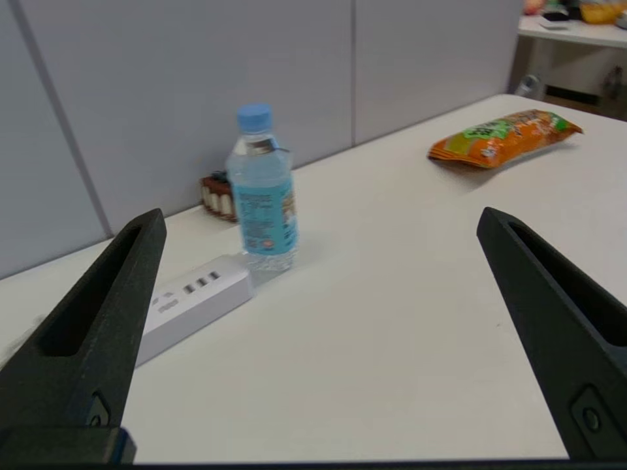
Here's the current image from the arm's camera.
the depth at pixel (582, 312)? Answer in a sentence. The depth is 8.9 centimetres.
Taking 20 centimetres as the threshold, is pixel (504, 258) beyond it from the camera? True or false? false
Pixel (219, 234) nearer to the lens than pixel (208, 384)? True or false? false
From the camera, how far is pixel (87, 188)? Tell me briefly. Estimated at 49.8 centimetres.
Could you work out the distance between pixel (87, 188) and pixel (101, 54)? Answer in a sentence. My estimate is 15.6 centimetres.
From the camera's point of view, which is nearer: pixel (371, 413) or pixel (101, 54)? Tell me briefly. Pixel (371, 413), I think.
